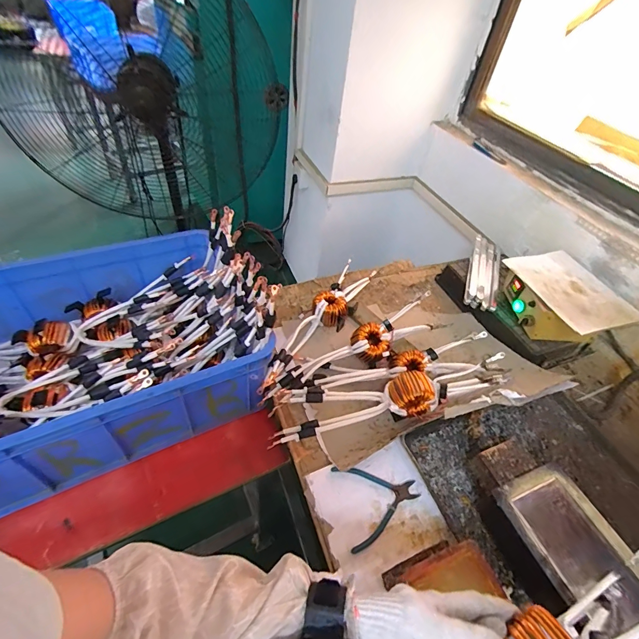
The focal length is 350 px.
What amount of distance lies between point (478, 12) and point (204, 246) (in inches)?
45.21

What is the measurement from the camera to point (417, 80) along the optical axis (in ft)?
4.11

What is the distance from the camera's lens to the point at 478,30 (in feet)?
3.80

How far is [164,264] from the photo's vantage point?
0.87 meters

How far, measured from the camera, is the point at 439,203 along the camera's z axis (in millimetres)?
1444

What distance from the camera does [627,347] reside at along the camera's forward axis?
88.4 cm

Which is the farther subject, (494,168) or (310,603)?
(494,168)

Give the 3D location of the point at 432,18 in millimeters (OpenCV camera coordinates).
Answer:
(363, -969, 1141)

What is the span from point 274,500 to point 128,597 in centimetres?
118.8

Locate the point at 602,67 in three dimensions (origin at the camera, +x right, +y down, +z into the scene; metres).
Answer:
(0.715, -0.638, 0.896)

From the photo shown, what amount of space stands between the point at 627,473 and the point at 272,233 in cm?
191.7

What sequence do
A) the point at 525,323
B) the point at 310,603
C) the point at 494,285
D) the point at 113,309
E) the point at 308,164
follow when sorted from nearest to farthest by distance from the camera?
the point at 310,603, the point at 113,309, the point at 525,323, the point at 494,285, the point at 308,164

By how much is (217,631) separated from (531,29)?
1.51 meters

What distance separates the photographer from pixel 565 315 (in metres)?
0.77

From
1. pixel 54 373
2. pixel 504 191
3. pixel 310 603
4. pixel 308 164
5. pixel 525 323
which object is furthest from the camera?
pixel 308 164

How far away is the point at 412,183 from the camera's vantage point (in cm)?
144.7

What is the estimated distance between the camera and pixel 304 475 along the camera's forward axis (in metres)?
0.62

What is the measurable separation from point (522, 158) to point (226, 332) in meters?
1.09

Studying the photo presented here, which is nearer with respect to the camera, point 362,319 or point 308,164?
point 362,319

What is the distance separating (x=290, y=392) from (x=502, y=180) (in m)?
0.96

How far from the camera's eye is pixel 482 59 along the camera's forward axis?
1.18m

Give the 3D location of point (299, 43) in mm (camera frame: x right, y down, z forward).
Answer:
(-76, -1053, 1351)

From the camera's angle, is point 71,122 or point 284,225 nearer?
point 71,122
